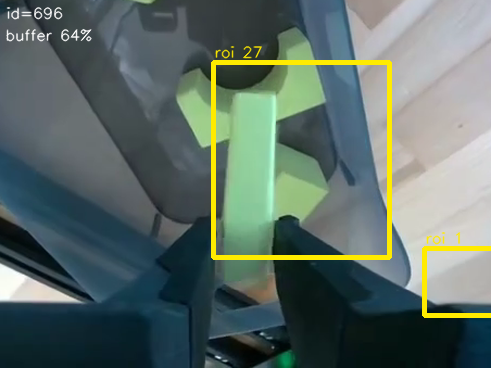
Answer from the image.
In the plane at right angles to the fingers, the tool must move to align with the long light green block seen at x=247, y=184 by 0.1 centimeters right and 1.9 centimeters up.
